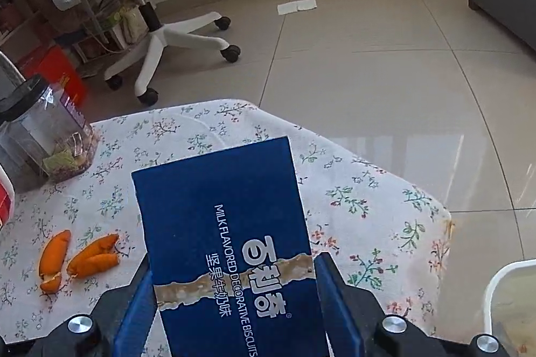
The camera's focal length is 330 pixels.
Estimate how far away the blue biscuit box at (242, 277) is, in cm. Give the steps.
True size: about 5.1 cm
Endpoints: (156, 295), (313, 263)
Size in the image = sqrt((313 - 156)^2 + (295 - 263)^2) = 160 px
Depth = focal length * true size / size in the image = 330 * 5.1 / 160 = 10.5 cm
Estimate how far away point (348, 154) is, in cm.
37.6
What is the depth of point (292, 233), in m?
0.102
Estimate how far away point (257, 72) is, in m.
1.005
